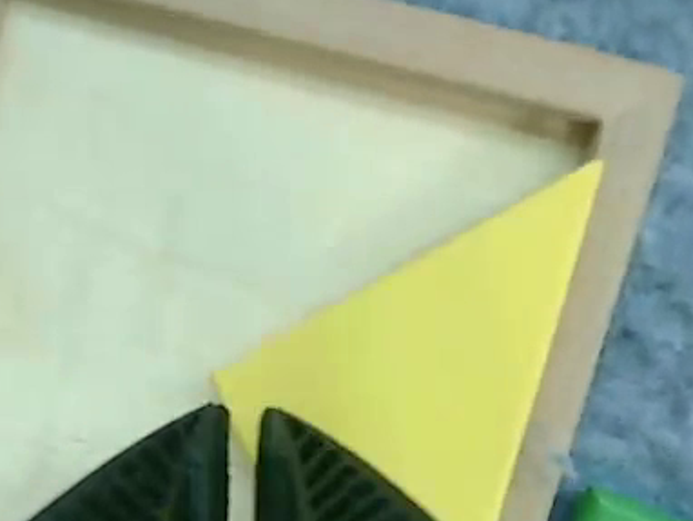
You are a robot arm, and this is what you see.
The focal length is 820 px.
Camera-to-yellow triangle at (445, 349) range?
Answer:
0.128 meters
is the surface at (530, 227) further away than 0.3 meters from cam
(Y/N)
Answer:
N
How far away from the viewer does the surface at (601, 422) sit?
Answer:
0.136 meters
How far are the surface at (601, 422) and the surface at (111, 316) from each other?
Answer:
0.083 meters
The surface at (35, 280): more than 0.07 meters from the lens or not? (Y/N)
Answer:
Y
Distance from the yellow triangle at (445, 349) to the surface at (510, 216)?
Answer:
0.023 meters
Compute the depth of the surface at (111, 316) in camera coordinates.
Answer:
0.138 meters
